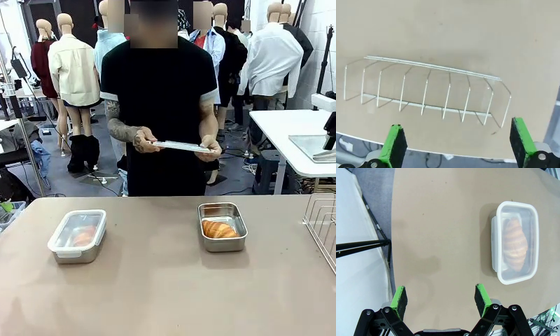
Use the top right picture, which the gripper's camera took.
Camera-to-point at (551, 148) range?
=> 54.7 in
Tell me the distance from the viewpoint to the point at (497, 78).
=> 15.7 in
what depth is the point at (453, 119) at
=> 16.4 in
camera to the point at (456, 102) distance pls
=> 16.1 in
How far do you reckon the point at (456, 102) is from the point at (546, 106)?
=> 8.9 in
